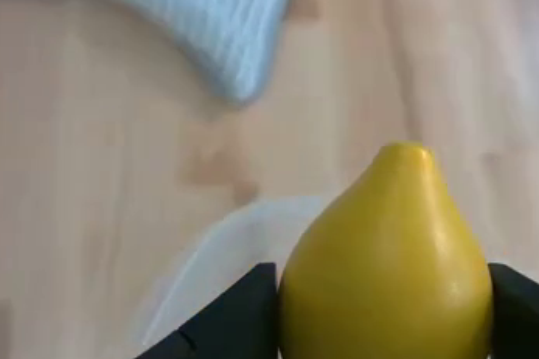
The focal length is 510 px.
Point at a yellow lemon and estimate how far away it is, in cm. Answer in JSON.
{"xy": [384, 288], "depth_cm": 8.4}
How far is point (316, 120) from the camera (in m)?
0.274
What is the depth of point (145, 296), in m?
0.227
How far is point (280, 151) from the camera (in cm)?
26.3
